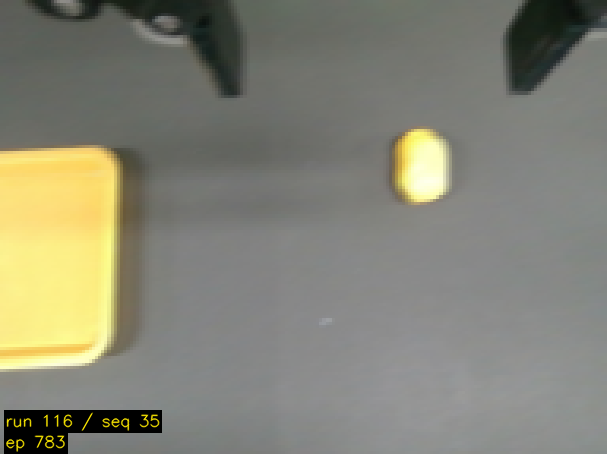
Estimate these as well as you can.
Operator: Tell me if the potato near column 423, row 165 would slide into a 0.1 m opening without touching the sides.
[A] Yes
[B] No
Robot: [A] Yes
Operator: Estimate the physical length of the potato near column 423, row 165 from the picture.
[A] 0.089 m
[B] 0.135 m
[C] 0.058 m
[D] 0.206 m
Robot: [A] 0.089 m
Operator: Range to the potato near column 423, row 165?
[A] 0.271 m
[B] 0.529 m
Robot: [B] 0.529 m
